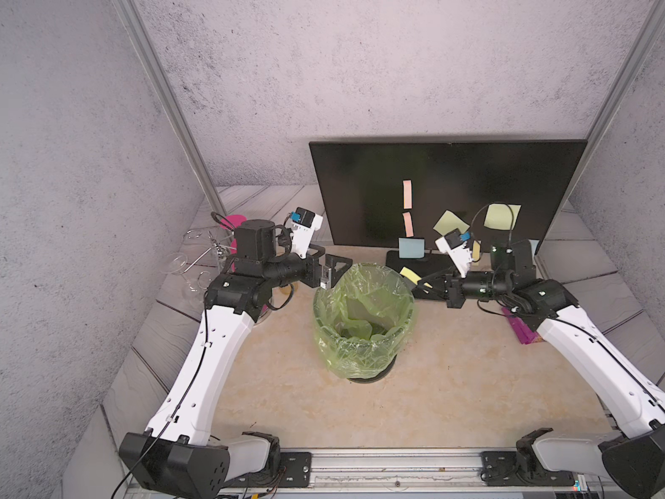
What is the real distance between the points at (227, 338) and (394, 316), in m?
0.48
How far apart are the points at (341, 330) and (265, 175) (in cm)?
56.6
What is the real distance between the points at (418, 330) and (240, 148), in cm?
78.8
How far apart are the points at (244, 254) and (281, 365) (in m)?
0.50
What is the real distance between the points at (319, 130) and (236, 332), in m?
0.69
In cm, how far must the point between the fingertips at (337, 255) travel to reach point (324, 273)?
9.7
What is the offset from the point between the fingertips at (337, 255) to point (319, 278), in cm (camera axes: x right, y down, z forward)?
-2.7, 4.7, -8.1
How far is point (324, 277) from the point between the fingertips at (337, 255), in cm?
9.7
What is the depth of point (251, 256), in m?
0.52
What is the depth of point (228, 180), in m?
1.06
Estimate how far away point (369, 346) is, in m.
0.67
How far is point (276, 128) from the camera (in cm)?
93.5
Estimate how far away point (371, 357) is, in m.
0.68
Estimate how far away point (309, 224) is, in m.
0.61
